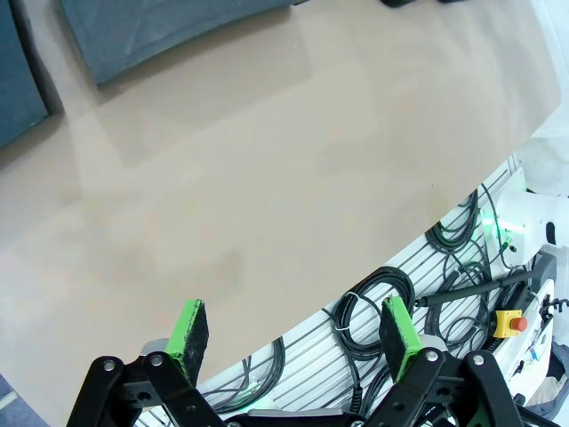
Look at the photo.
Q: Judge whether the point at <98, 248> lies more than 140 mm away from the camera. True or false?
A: True.
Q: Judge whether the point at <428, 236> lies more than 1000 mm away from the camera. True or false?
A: False.
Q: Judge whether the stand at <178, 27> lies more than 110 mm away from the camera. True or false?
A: True.
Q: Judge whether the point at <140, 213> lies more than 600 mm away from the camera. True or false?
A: False.
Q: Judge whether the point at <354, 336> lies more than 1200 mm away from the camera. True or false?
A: False.
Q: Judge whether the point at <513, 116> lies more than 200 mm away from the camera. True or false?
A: True.
